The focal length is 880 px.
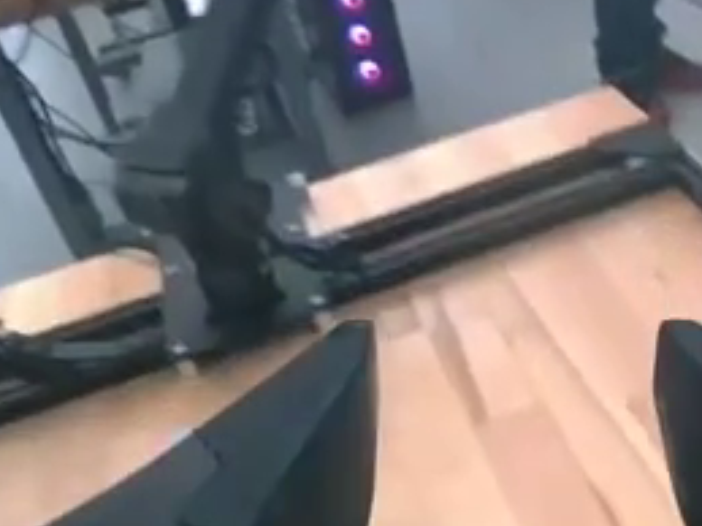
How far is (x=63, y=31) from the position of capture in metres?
2.741

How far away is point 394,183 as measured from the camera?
80.9 centimetres

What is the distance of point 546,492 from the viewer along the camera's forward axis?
1.664 ft

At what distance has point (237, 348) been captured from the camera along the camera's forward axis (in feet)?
2.216

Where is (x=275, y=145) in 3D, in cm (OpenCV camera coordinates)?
(-19.0, -30.8, 228.0)

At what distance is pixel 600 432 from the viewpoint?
53.0cm

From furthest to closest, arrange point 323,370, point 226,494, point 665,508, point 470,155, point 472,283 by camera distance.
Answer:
point 470,155 > point 472,283 > point 665,508 > point 323,370 > point 226,494

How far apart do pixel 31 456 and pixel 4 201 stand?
84.71 inches

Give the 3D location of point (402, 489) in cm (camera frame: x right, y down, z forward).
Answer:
(3.3, 13.7, 53.8)

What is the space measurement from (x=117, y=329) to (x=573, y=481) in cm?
38.7

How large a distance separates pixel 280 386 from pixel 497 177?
677 mm

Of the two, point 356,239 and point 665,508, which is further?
point 356,239

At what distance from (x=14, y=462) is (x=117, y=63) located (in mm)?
2422

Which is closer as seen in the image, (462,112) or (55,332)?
(55,332)

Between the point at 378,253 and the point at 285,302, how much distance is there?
0.087m

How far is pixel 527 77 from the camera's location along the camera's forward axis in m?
2.672

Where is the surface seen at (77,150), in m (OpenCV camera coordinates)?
(-0.650, -0.274, 2.164)

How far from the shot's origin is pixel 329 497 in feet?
0.260

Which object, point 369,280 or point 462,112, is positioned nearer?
point 369,280

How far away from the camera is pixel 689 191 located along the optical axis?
2.247 ft

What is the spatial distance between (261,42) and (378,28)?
6.828ft

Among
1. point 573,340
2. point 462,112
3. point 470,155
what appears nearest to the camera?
point 573,340

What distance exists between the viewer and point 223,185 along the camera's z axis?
0.621 meters
